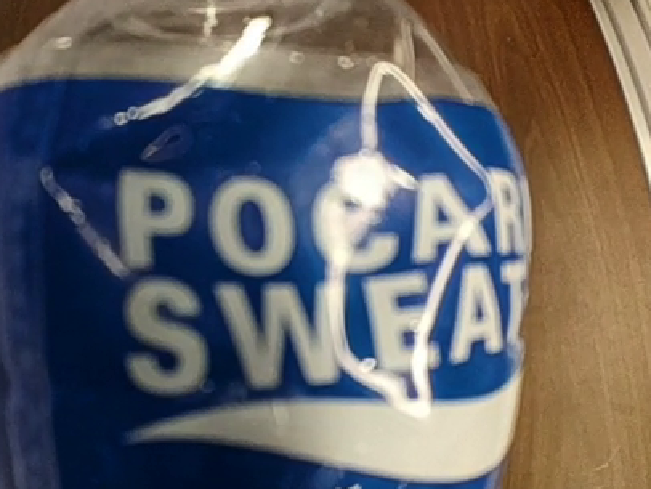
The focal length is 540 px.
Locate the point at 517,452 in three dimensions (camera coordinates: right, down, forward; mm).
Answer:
(131, 137, 329)

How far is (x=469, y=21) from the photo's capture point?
1.439 ft

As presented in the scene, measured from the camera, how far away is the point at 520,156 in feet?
1.286

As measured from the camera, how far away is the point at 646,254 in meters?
0.351

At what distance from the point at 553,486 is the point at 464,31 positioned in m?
0.365

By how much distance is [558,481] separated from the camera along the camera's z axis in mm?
317

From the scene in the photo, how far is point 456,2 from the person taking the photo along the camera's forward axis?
44.8 cm

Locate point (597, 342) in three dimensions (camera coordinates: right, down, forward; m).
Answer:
(0.190, 0.065, 0.340)

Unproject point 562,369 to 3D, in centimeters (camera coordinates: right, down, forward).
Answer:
(16.3, 8.3, 34.0)

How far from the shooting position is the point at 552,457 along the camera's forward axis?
1.059ft

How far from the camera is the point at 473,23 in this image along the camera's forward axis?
1.433ft

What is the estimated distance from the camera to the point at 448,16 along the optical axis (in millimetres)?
444

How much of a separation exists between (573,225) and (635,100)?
130 millimetres

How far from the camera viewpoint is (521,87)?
0.410 m

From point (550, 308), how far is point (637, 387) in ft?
0.279
